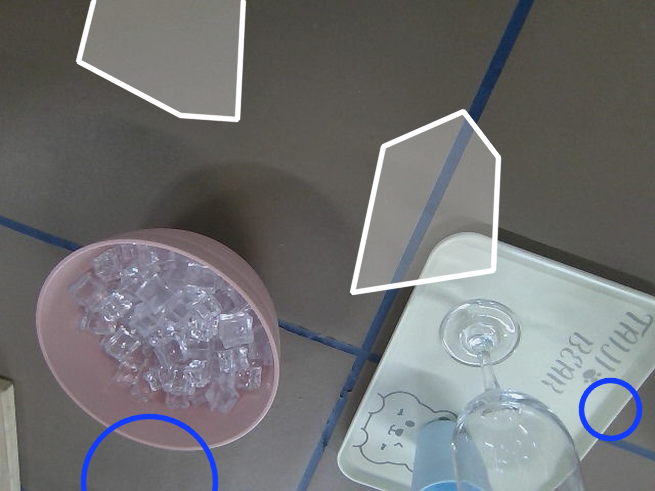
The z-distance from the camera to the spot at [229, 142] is forty centimetres.
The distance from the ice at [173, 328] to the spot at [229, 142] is seventeen centimetres.
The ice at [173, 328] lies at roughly forty-one centimetres from the camera.
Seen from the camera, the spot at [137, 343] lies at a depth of forty-three centimetres.
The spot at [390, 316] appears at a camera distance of forty-four centimetres.
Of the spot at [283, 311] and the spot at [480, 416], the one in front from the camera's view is the spot at [480, 416].
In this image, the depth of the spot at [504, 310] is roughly forty-two centimetres.
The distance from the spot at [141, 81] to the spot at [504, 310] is thirty-six centimetres.
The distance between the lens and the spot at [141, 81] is thirty-nine centimetres.
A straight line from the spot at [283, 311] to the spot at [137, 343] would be thirteen centimetres long.
